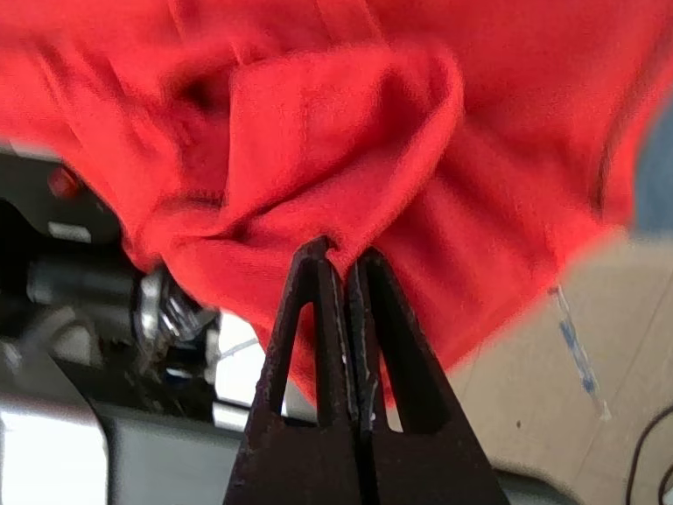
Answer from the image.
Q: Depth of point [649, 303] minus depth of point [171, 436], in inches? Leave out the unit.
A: 21.9
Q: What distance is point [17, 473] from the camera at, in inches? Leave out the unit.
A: 9.8
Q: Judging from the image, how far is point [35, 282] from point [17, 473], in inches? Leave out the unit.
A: 16.4
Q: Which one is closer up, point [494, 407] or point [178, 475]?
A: point [178, 475]
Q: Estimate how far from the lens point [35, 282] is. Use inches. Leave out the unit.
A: 24.1
